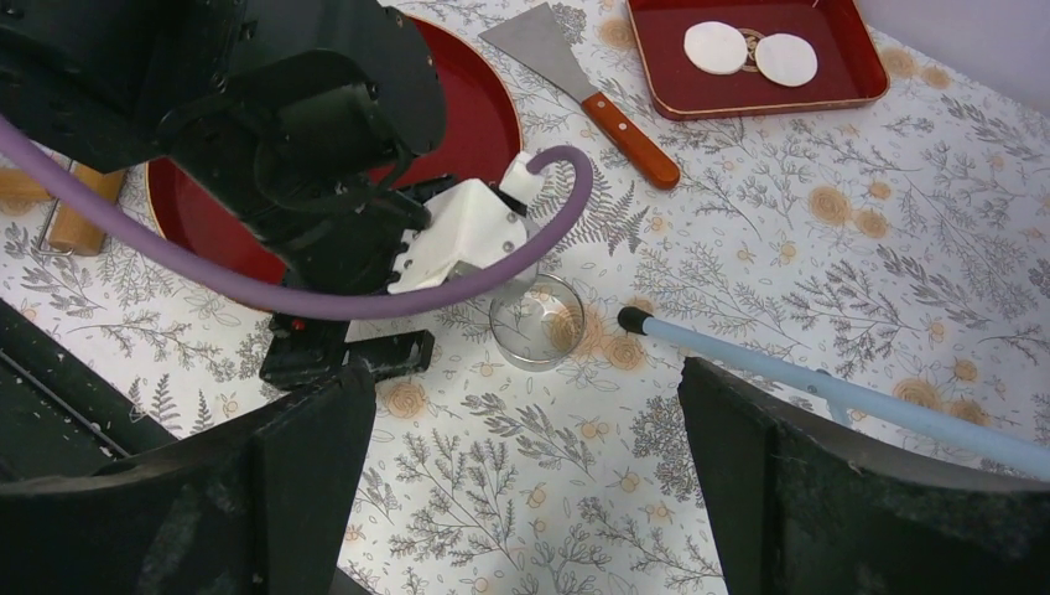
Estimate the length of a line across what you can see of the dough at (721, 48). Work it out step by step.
Actual size ≈ 6.4 cm
Edge pixels: (684, 48), (747, 48)
Size in pixels = 747 - 684 = 63 px
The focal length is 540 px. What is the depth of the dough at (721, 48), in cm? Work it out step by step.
Depth = focal length * actual size / size in pixels = 540 * 6.4 / 63 = 54.9 cm
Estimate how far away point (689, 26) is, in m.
0.540
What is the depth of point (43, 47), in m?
0.154
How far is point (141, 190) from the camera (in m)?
0.441
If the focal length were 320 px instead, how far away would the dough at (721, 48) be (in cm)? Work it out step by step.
Depth = focal length * actual size / size in pixels = 320 * 6.4 / 63 = 32.5 cm
